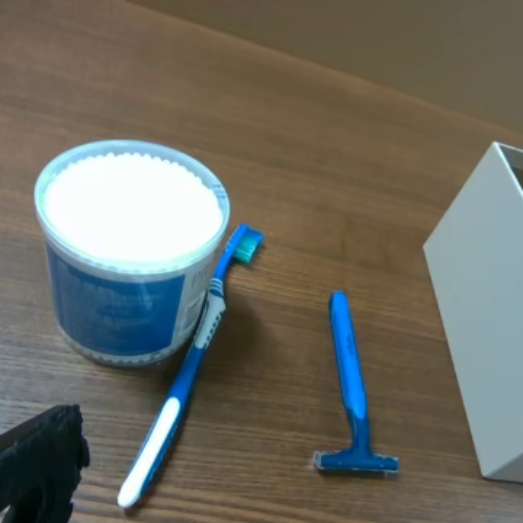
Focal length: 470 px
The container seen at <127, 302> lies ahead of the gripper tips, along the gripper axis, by 9.7 cm.
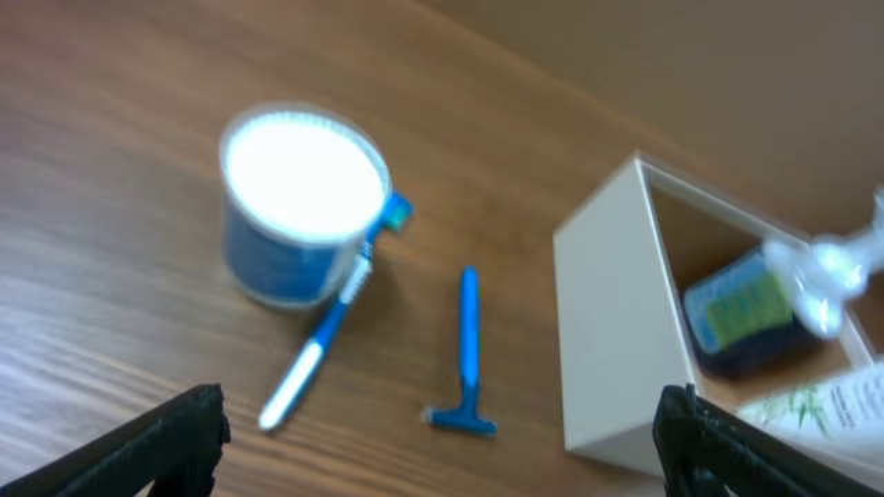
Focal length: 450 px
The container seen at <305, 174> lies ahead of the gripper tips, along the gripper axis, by 14.2 cm.
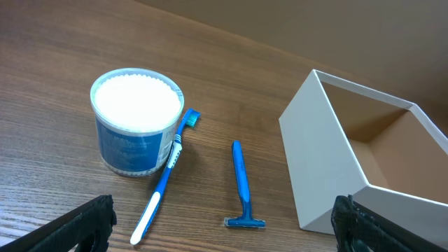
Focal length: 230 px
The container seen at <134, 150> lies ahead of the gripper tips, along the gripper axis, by 10.0 cm.
